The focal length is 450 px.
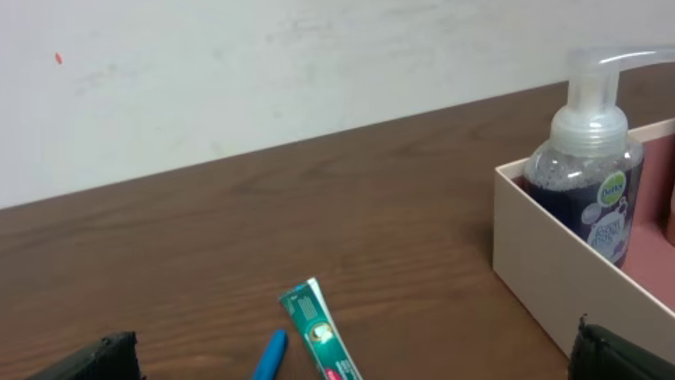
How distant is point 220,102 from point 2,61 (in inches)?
9.55

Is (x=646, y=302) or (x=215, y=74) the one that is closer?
(x=646, y=302)

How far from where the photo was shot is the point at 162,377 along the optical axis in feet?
1.036

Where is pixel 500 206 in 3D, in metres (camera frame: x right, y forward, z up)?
(0.112, 0.308, -0.011)

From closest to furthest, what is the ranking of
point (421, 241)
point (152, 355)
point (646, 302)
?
point (646, 302)
point (152, 355)
point (421, 241)

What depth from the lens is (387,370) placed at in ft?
0.949

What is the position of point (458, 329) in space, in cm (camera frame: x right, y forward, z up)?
(8.3, 30.8, -9.5)

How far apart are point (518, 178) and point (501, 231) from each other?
3.9cm

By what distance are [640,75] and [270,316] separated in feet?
2.018

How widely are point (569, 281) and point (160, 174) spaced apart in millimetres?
521

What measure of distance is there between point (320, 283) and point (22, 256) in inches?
13.60

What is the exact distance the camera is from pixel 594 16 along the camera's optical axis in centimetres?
61.8

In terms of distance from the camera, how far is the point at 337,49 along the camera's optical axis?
0.576 m

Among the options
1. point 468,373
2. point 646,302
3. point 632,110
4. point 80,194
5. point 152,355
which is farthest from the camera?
point 80,194

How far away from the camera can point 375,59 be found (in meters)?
0.591

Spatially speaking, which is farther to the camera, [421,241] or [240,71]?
[240,71]

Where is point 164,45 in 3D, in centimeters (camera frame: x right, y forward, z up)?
(-20.4, 53.8, 17.1)

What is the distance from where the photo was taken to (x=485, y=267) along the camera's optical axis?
35.4 centimetres

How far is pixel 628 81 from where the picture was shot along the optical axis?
0.617 metres

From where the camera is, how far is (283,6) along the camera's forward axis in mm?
541

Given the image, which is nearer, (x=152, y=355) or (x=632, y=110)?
(x=152, y=355)

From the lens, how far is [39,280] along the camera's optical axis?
17.53 inches

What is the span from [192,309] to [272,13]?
35.6 centimetres
